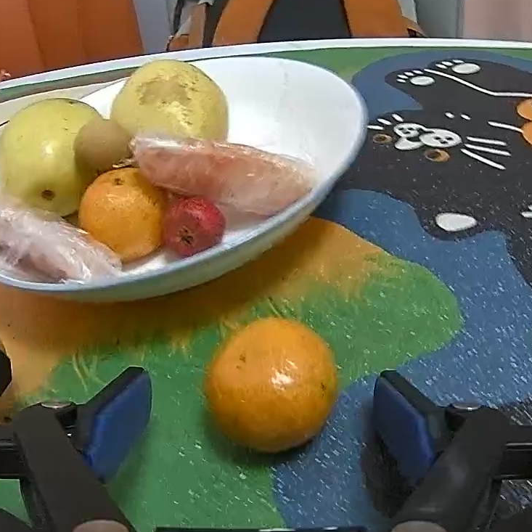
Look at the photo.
Rotate this image 180 degrees: would the orange at (271, 379) then appear higher than the small red fruit at (194, 223)?
A: yes
B: no
A
Cropping away the upper part of the picture bit by bit, which of the orange at (271, 379) or the small red fruit at (194, 223) is the last to remain?
A: the small red fruit
B: the orange
B
